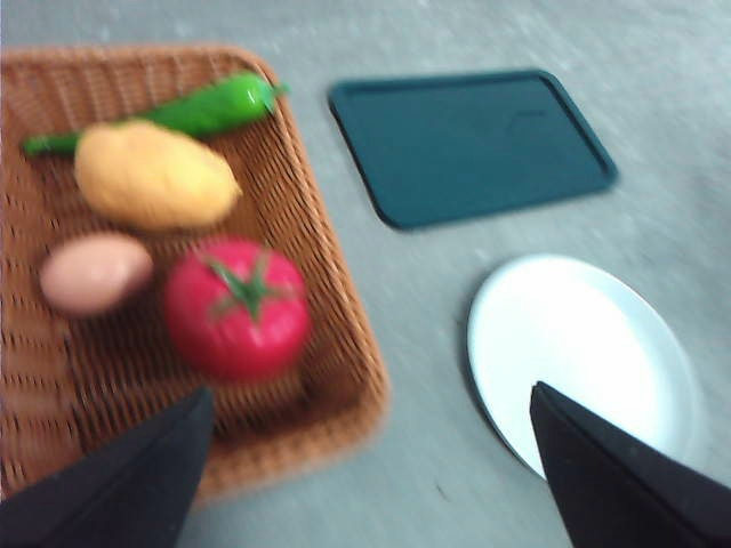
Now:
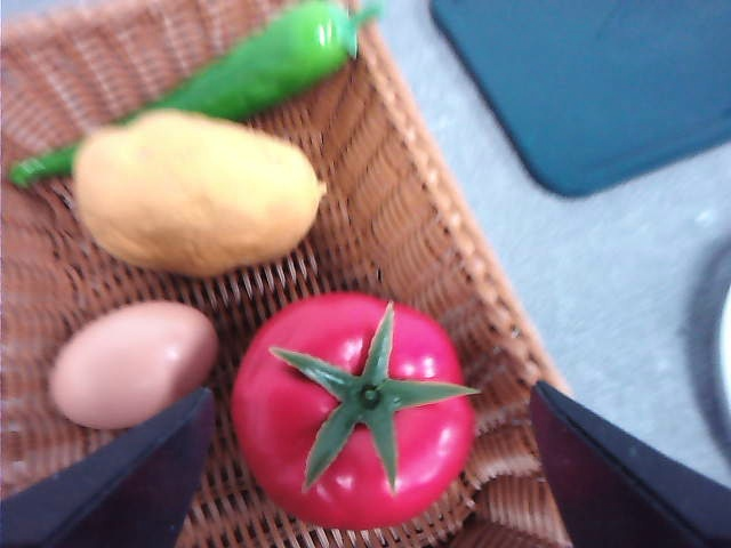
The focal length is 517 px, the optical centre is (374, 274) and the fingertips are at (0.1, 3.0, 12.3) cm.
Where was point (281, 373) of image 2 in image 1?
[199, 273]
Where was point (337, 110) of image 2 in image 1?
[255, 147]
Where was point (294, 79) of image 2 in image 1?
[228, 119]
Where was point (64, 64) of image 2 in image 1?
[73, 82]
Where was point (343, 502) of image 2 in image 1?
[227, 342]
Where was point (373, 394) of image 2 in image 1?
[253, 293]
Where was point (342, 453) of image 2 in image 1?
[229, 317]
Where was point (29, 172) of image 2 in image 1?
[36, 148]
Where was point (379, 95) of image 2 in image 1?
[283, 141]
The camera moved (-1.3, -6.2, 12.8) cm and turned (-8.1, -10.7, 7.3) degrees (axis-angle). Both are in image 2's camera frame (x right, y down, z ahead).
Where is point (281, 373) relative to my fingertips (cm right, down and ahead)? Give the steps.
Match in image 1: (199, 273)
Lens distortion: small
Without the rotation = (199, 273) rotated by (8.1, 10.7, -7.3) degrees = (297, 217)
Parallax in y = 217 - 373 = -156 px
Pixels from centre = 217 - 274 = -57 px
Depth = (focal length × move down - pixels from centre × move ahead) / parallax = (517 × (-6.2) - (-57) × 12.8) / (-156) = (-3205.4 - (-729.6)) / (-156) = -2475.8 / (-156) = 15.9 cm
Right of the camera = (x - centre x) × depth / focal length = (281 - 374) × 15.9 / 517 = -2.9 cm
Down from the camera = (y - centre y) × depth / focal length = (373 - 274) × 15.9 / 517 = 3.0 cm
From the fingertips = (right, down, depth) - fingertips = (-2.9, 3.0, 15.9) - (0.1, 3.0, 12.3) = (-3.0, 0.0, 3.6) cm
Between the fingers? no
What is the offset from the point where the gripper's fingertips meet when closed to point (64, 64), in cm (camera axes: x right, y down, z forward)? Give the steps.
Match in image 1: (73, 82)
Lens distortion: small
Without the rotation = (73, 82) rotated by (8.1, 10.7, -7.3) degrees = (153, 50)
Parallax in x = 153 - 64 = 89 px
Pixels from centre = 153 - 374 = -221 px
Depth = (focal length × move right - pixels from centre × move ahead) / parallax = (517 × (-1.3) - (-221) × 12.8) / 89 = (-672.1 - (-2828.8)) / 89 = 2156.7 / 89 = 24.2 cm
Right of the camera = (x - centre x) × depth / focal length = (64 - 374) × 24.2 / 517 = -14.5 cm
Down from the camera = (y - centre y) × depth / focal length = (64 - 274) × 24.2 / 517 = -9.8 cm
From the fingertips = (right, down, depth) - fingertips = (-14.5, -9.8, 24.2) - (0.1, 3.0, 12.3) = (-14.6, -12.8, 11.9) cm
Between the fingers? no
